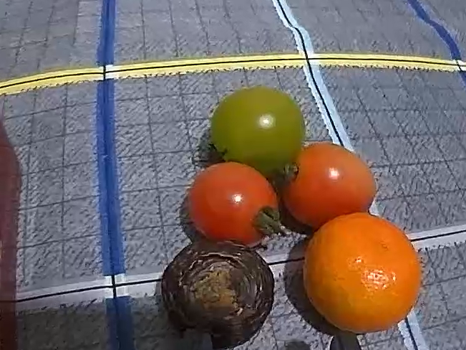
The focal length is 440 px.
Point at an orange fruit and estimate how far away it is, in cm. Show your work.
Pixel: (359, 271)
Edge pixels: (362, 213), (362, 332)
Apparent span = 332 - 213 = 119 px
Real span ≈ 3.8 cm
Distance = focal length * real span / apparent span = 440 * 3.8 / 119 = 14.1 cm
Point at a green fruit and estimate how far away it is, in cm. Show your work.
Pixel: (256, 125)
Edge pixels: (214, 110), (302, 144)
Apparent span = sqrt((302 - 214)^2 + (144 - 110)^2) = 94 px
Real span ≈ 3.5 cm
Distance = focal length * real span / apparent span = 440 * 3.5 / 94 = 16.4 cm
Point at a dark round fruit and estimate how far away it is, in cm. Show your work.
Pixel: (216, 287)
Edge pixels: (167, 265), (267, 314)
Apparent span = sqrt((267 - 167)^2 + (314 - 265)^2) = 111 px
Real span ≈ 3.4 cm
Distance = focal length * real span / apparent span = 440 * 3.4 / 111 = 13.5 cm
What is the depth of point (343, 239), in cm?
13.5
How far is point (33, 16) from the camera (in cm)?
21.2
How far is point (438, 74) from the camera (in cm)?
23.8
